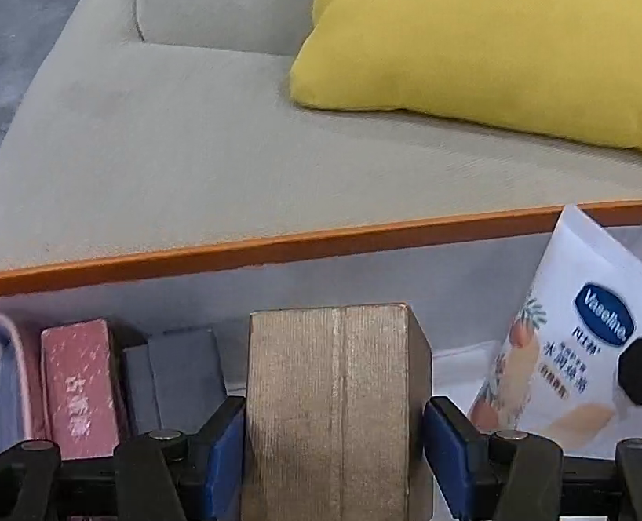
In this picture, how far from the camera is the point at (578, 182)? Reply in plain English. It's about 37.0cm away.
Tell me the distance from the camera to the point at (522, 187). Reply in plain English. Estimated at 36.1cm.
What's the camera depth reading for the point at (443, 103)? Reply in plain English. Roughly 37.1cm.
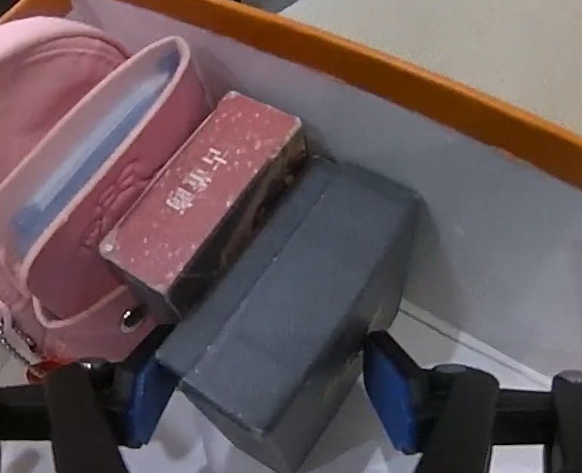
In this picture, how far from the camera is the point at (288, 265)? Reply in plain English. It's about 13.7cm away.
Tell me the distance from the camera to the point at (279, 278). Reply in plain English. Estimated at 13.4cm.
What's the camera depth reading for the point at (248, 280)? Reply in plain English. Roughly 13.6cm.
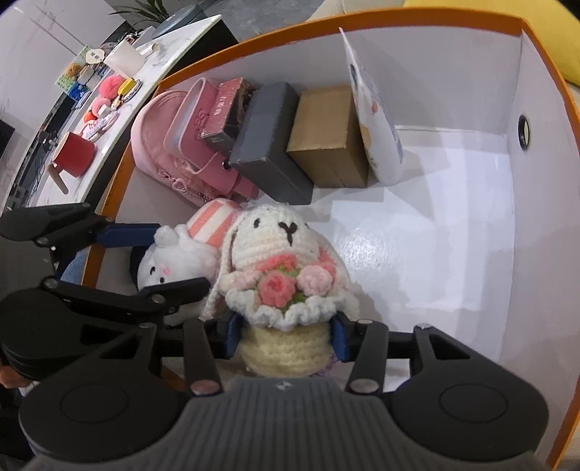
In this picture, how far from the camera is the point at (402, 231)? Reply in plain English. It's about 19.0cm away.
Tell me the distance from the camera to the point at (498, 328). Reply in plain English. Estimated at 14.3cm.
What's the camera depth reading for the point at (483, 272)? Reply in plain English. Roughly 15.9cm.
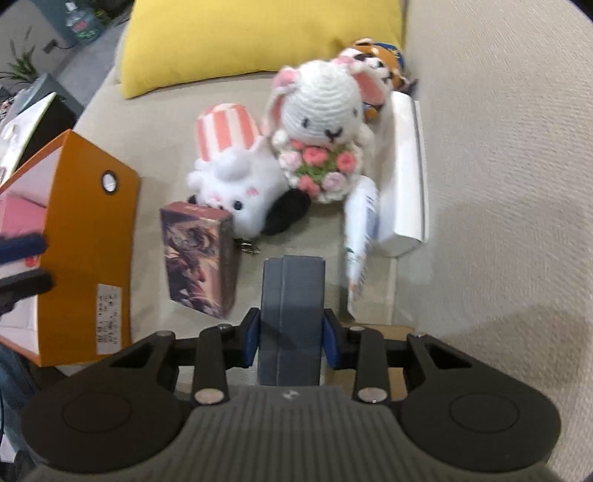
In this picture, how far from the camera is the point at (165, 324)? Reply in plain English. It's about 25.6cm away.
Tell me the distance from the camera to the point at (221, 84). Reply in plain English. Estimated at 31.5cm.
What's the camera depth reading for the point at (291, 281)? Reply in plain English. Roughly 13.4cm.
